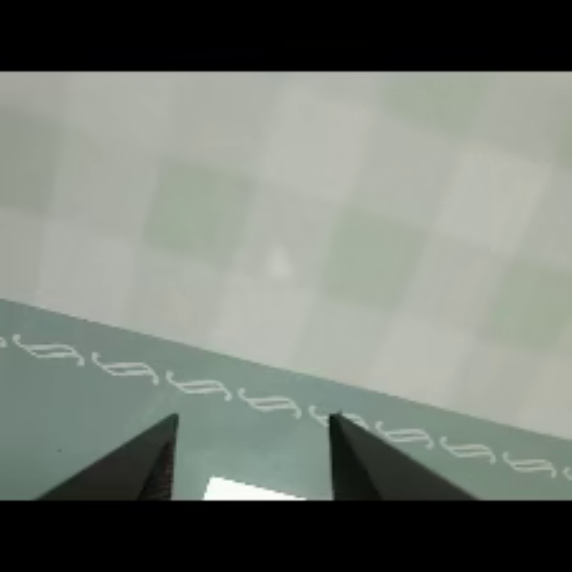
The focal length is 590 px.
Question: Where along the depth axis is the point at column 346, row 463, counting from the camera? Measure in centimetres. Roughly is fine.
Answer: 17

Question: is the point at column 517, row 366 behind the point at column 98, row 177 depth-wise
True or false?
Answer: true

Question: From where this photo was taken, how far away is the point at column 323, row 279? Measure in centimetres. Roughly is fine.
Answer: 27

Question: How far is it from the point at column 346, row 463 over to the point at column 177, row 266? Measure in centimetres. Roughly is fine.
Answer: 13

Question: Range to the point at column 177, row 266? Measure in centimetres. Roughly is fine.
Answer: 26

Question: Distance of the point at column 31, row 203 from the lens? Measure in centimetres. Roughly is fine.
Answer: 25

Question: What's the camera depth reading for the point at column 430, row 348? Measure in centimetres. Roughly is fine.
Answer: 28

